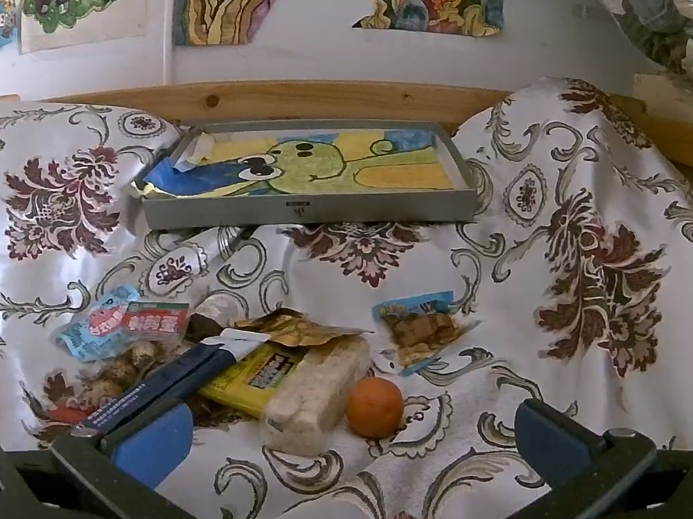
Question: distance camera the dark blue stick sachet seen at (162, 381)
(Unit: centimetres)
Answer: The depth is 30.1 cm.

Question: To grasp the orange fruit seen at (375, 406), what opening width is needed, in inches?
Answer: That'd be about 1.4 in.

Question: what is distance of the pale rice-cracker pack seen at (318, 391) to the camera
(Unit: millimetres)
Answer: Looks like 294 mm.

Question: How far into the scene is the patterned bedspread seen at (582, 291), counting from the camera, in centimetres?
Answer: Somewhere near 32.8 cm.

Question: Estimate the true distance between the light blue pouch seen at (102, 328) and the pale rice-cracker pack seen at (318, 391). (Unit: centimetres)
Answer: About 21.3 cm.

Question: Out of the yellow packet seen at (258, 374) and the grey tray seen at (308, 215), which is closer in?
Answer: It looks like the yellow packet is nearer.

